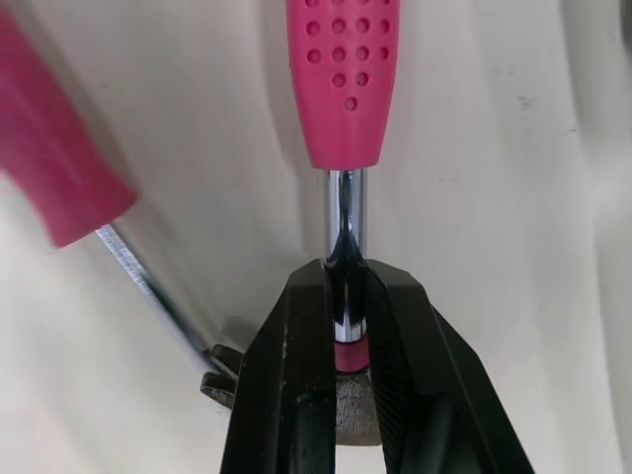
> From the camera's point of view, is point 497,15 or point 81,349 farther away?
Point 81,349
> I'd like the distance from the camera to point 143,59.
3.2 inches
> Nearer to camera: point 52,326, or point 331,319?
Point 331,319
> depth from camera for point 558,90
3.4 inches
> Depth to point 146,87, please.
3.3 inches
